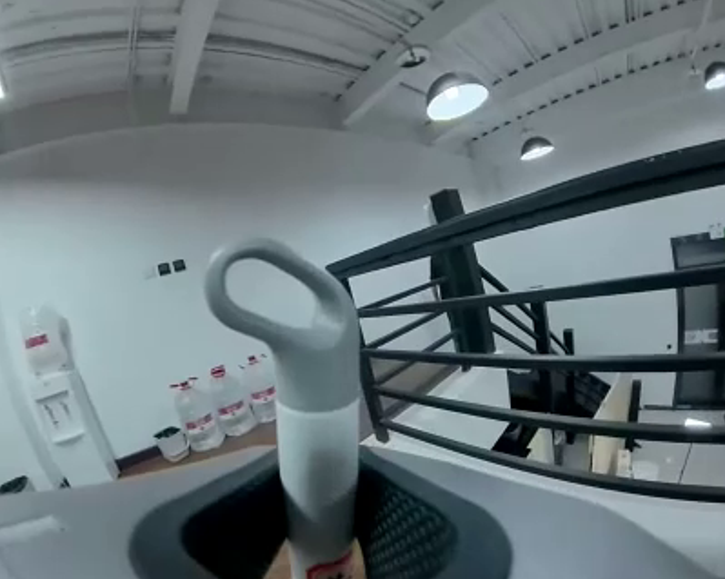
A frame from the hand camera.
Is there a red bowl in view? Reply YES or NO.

NO.

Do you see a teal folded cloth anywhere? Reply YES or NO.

NO.

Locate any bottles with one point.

(x=208, y=412)

